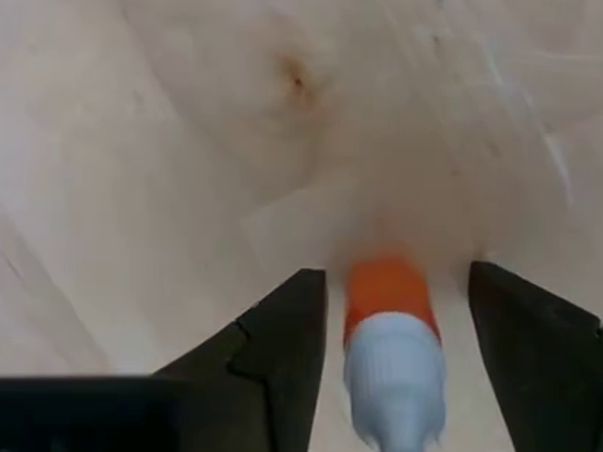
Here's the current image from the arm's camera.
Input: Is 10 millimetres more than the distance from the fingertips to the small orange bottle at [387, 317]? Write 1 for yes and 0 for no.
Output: 0
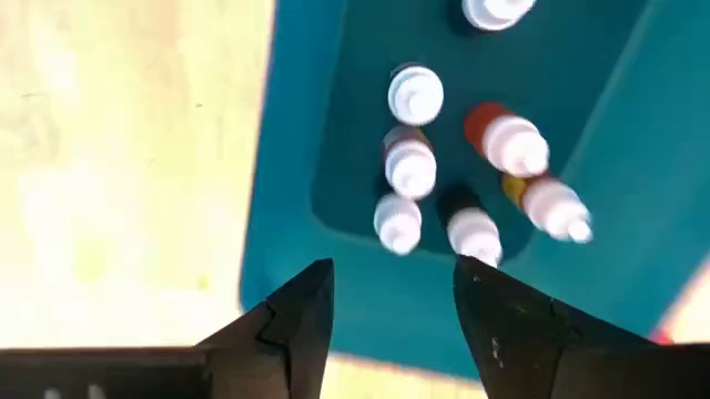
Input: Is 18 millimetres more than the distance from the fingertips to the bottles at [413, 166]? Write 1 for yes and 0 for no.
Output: 0
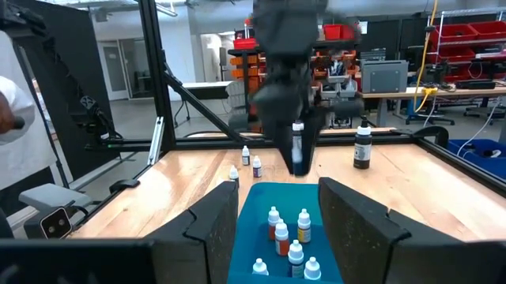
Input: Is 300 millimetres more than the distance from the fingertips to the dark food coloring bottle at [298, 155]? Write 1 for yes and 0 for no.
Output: 1
